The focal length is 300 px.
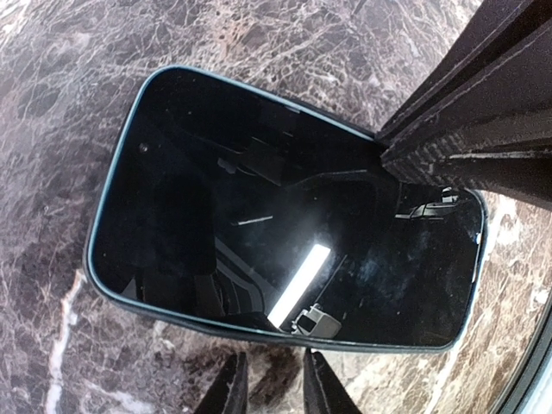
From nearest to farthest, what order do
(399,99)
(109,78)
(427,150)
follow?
(427,150) < (109,78) < (399,99)

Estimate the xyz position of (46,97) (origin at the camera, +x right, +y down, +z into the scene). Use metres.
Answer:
(-0.084, -0.041, 0.084)

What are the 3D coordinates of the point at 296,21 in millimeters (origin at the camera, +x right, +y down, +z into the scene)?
(11, -78, 107)

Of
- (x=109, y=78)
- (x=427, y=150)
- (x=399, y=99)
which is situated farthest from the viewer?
(x=399, y=99)

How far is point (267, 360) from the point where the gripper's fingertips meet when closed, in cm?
0.6

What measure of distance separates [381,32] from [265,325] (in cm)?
13.4

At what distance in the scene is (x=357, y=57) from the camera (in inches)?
4.40

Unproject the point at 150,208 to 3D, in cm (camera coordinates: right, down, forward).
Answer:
(-3.2, 0.0, 7.6)

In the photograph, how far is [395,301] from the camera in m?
0.096

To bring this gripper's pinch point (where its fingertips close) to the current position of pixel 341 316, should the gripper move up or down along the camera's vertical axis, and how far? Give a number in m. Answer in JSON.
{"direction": "up", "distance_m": 0.019}

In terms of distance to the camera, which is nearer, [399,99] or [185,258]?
[185,258]

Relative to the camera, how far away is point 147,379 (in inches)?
3.45

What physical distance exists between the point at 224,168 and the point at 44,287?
0.255ft

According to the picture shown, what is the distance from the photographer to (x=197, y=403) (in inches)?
3.58

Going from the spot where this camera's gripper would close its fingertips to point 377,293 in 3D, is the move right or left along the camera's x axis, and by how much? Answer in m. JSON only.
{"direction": "right", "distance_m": 0.035}

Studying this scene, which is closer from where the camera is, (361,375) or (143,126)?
(143,126)

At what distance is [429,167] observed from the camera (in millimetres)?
80

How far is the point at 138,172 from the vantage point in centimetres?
7.5

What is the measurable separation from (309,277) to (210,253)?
0.101 ft

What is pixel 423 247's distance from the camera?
10.1cm

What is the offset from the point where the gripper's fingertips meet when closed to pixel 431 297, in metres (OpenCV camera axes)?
(0.062, -0.019, 0.009)

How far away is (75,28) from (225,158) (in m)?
0.088

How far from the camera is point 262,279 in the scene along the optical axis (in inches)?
3.31

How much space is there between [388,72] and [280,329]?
113 mm

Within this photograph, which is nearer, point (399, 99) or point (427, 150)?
point (427, 150)

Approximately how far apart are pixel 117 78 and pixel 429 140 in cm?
10.3

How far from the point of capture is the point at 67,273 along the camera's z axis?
0.084m
